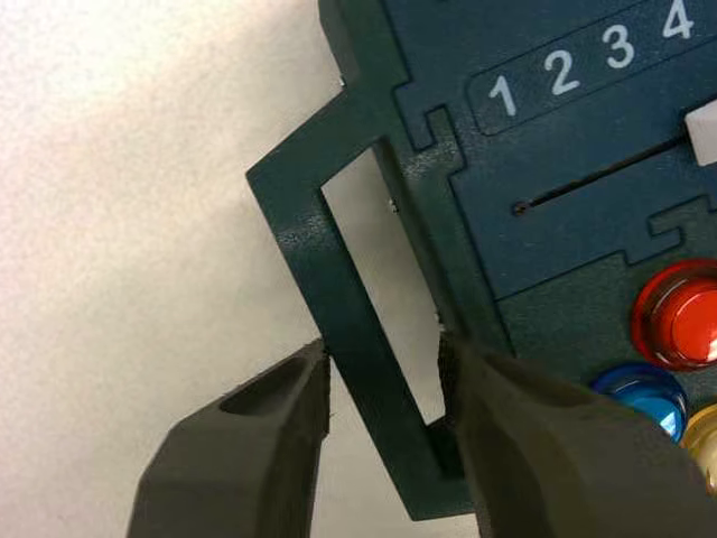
[request] Find the distance between the teal side handle at (345,294) and the camera. (Unit: inches)
[reply] About 5.2 inches
[request] Estimate how far from the lens the surface at (477,114) is. (Unit: inches)
[reply] About 4.8 inches
[request] From the camera, how far is the surface at (171,284)? (Unit: inches)
[reply] About 8.6 inches
